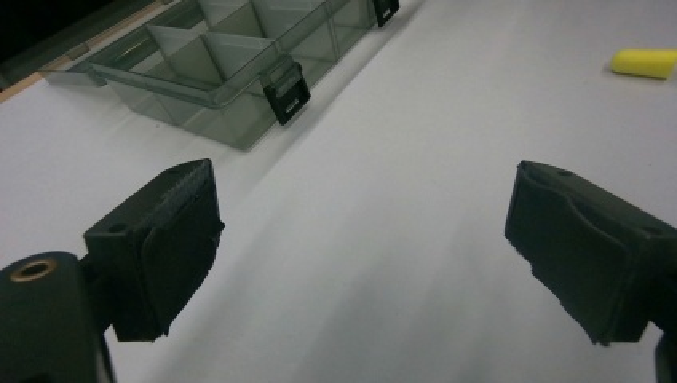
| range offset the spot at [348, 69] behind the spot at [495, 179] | 81 mm. |
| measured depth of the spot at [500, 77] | 196 mm. |
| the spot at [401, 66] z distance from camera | 223 mm. |
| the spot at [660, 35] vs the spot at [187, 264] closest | The spot at [187, 264]. |
